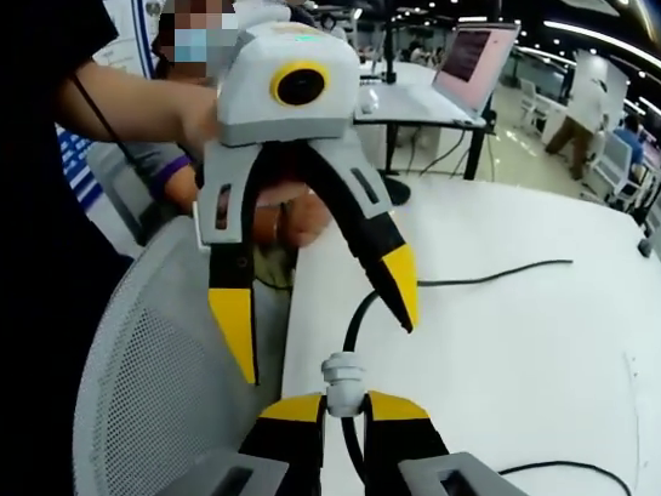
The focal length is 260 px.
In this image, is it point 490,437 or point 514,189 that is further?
point 514,189

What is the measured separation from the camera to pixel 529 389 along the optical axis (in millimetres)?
208

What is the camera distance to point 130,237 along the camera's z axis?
0.704 meters

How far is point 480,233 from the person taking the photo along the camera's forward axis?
0.398 metres

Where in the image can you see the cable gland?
(345, 382)

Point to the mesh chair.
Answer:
[143,382]

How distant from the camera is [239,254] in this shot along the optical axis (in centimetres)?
11.9

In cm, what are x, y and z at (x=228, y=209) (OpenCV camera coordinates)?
(-5.1, -2.0, 12.2)

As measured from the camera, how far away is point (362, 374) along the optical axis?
4.51 inches

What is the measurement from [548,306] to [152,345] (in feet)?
1.702

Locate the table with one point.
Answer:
(518, 370)

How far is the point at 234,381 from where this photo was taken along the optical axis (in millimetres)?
251

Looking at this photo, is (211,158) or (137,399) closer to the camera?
(211,158)

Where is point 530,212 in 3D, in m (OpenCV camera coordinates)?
(0.440, -0.089, 0.437)

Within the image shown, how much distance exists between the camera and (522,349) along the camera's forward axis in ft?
0.812

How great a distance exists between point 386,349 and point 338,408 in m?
0.187

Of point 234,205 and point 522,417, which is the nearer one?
point 234,205

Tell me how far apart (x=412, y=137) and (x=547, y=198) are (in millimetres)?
1861

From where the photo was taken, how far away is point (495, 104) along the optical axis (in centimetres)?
344.0

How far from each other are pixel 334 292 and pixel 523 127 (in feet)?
14.808
